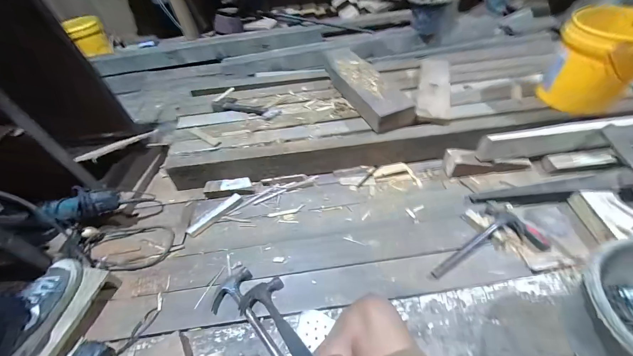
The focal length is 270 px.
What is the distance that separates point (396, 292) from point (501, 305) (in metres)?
0.256

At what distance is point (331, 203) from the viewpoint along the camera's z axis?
0.917 m

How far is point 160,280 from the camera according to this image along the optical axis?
2.496ft

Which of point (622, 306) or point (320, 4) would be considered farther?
point (320, 4)

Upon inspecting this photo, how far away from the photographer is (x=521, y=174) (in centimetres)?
93.4

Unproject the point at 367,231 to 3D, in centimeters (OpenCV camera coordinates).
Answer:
(15.7, 16.6, 82.9)

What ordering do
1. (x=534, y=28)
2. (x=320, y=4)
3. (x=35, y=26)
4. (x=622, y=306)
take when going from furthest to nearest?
(x=320, y=4)
(x=534, y=28)
(x=35, y=26)
(x=622, y=306)

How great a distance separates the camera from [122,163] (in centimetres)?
98.8

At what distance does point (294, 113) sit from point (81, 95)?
0.716 meters

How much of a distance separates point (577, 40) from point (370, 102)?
670mm

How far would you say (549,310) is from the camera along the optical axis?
0.653 metres

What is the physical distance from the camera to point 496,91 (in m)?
1.055

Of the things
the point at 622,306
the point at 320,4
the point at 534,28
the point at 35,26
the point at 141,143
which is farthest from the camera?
the point at 320,4

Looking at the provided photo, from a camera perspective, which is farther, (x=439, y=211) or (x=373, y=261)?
(x=439, y=211)

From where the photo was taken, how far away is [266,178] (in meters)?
0.966

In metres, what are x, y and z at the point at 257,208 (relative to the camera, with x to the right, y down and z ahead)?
(-0.204, 0.105, 0.921)

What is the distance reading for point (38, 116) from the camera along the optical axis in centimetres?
75.7

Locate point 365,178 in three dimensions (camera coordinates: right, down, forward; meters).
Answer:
(0.178, 0.003, 0.971)

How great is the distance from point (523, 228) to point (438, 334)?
1.286 ft

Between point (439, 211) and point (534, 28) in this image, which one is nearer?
point (439, 211)

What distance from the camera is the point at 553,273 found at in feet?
2.310

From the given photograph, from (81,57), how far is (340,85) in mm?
907

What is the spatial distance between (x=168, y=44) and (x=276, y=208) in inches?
59.66
